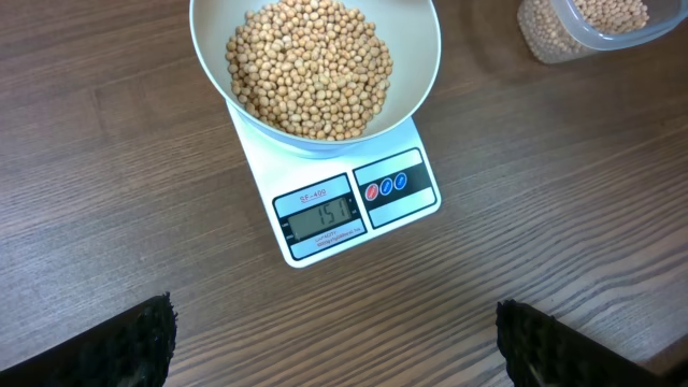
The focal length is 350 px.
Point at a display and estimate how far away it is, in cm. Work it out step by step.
Position in the image: (330, 214)
Opposite edges: (291, 230), (347, 207)
Apparent size = √((347 − 291)² + (230 − 207)²) = 61 px
Real size ≈ 5.1 cm
Depth = focal length × real size ÷ apparent size = 350 × 5.1 ÷ 61 = 29.3 cm
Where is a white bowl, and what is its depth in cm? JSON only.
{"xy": [404, 17], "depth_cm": 27.5}
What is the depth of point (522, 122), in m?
0.375
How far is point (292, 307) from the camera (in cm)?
29.5
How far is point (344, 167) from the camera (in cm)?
30.2
